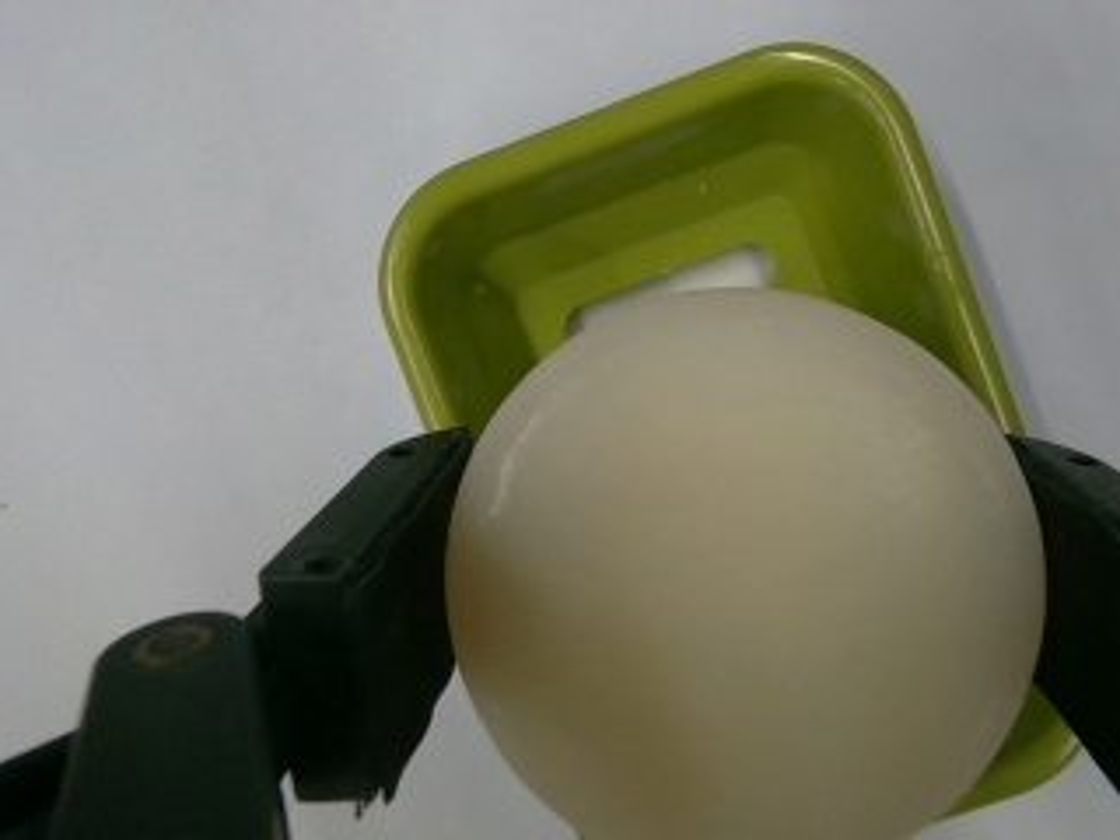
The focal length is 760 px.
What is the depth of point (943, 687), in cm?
7.7
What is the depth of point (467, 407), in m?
0.132
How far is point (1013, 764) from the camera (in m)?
0.124
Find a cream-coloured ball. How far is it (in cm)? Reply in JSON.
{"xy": [750, 586], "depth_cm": 7.6}
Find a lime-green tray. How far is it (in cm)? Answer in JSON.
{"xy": [761, 155], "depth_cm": 14.5}
